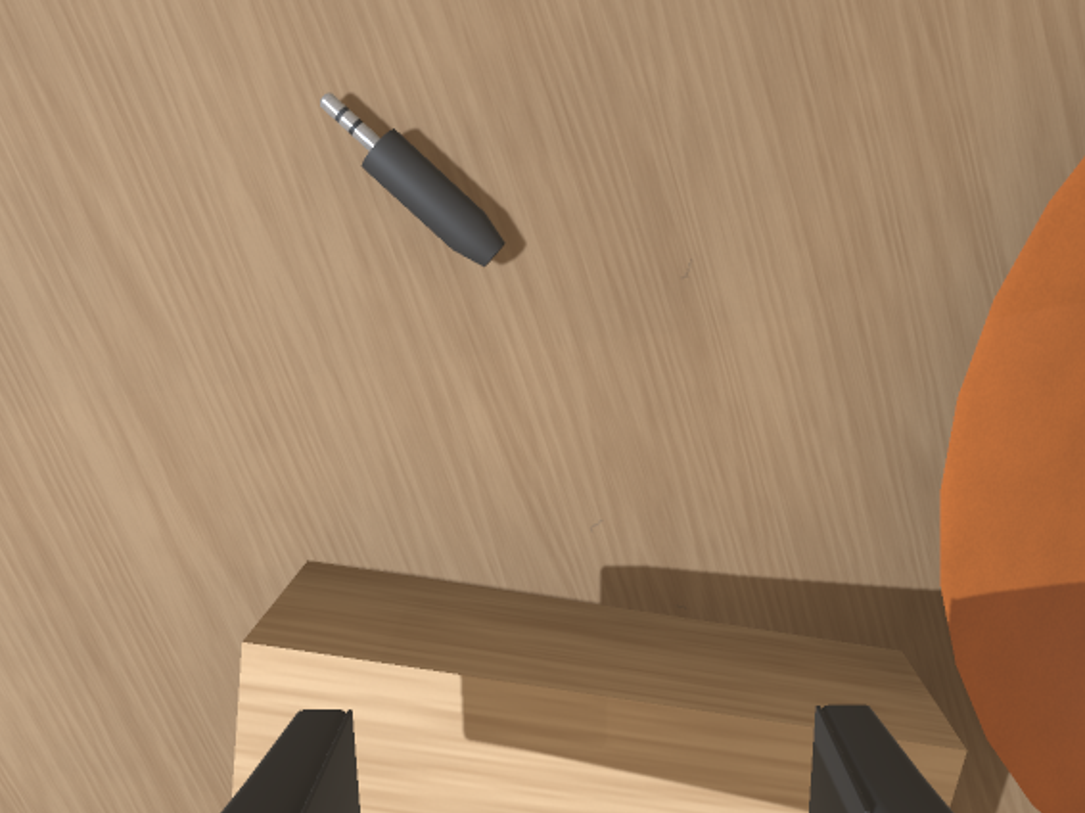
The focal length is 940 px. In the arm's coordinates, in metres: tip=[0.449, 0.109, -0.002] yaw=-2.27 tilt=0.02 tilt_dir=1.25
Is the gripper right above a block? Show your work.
Block: at (576, 741)
Going straight down, the gripper lands at: (590, 585)
Offset right in the image ≈ -0.003 m
Offset up in the image ≈ -0.014 m
Image right, in the arm's axes = (cos(yaw), sin(yaw)) = (cos(-2.27), sin(-2.27)) = (-0.644, -0.765)
Image up, in the arm's axes = (-sin(yaw), cos(yaw)) = (0.765, -0.644)
Move = offset right × image right + offset up × image up = -0.003 × (-0.644, -0.765) + (-0.014) × (0.765, -0.644) = (-0.009, 0.011) m
Target = tip + move = (0.449, 0.109) + (-0.009, 0.011) = (0.440, 0.120) m
Length of the move = √((-0.009)² + 0.011²) = 0.014 m
Lined up (within 0.02 m)? 0.014 < 0.02, so yes
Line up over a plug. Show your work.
Plug: at (420, 188)
Going straight down, the gripper lands at: (590, 585)
Offset right in the image ≈ -0.033 m
Offset up in the image ≈ 0.089 m
Image right, in the arm's axes = (cos(yaw), sin(yaw)) = (cos(-2.27), sin(-2.27)) = (-0.644, -0.765)
Image up, in the arm's axes = (-sin(yaw), cos(yaw)) = (0.765, -0.644)
Move = offset right × image right + offset up × image up = -0.033 × (-0.644, -0.765) + 0.089 × (0.765, -0.644) = (0.089, -0.032) m
Target = tip + move = (0.449, 0.109) + (0.089, -0.032) = (0.538, 0.077) m
Length of the move = √(0.089² + (-0.032)²) = 0.095 m
Lined up to begin with (within 0.02 m)? 0.095 ≥ 0.02, so no
